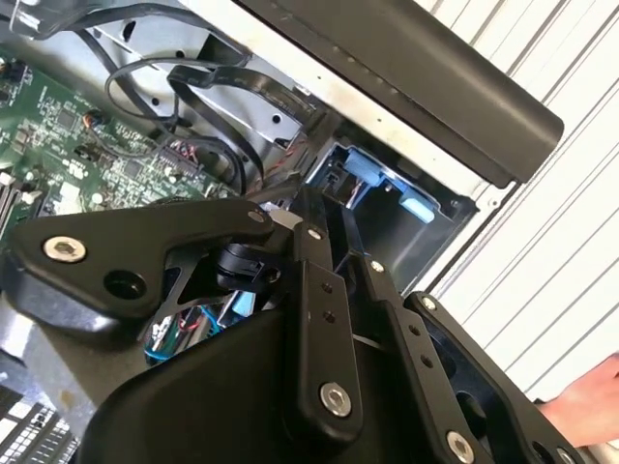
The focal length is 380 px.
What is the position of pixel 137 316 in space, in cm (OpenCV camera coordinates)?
(-3.0, 1.5, 6.6)

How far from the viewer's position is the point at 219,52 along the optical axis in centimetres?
20.4

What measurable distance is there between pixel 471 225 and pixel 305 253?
92mm

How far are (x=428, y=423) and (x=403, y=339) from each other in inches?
0.88

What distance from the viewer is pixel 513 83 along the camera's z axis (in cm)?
15.2

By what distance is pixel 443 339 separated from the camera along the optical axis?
0.11m

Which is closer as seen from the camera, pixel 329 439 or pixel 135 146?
pixel 329 439

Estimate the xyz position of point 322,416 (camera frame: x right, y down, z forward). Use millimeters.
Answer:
(2, 30, 62)

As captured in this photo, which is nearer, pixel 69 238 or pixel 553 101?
pixel 69 238

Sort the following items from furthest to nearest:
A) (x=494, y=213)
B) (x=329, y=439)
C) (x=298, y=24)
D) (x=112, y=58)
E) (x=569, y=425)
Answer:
(x=569, y=425), (x=112, y=58), (x=494, y=213), (x=298, y=24), (x=329, y=439)

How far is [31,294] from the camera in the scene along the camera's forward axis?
2.50 inches

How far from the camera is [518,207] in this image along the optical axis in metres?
0.33

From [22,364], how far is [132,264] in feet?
0.09

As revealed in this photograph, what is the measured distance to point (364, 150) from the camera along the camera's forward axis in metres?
0.17

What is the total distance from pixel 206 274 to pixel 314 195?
65 millimetres

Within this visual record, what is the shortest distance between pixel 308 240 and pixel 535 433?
0.245 feet

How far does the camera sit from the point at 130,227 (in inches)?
3.24

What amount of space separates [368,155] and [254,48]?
0.209 ft

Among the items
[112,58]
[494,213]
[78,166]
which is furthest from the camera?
[78,166]

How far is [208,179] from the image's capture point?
1.014 feet

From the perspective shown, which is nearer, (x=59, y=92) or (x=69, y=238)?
(x=69, y=238)

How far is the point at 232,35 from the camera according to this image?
0.459 ft

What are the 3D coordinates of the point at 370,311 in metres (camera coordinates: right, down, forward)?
(0.018, 0.023, 0.107)
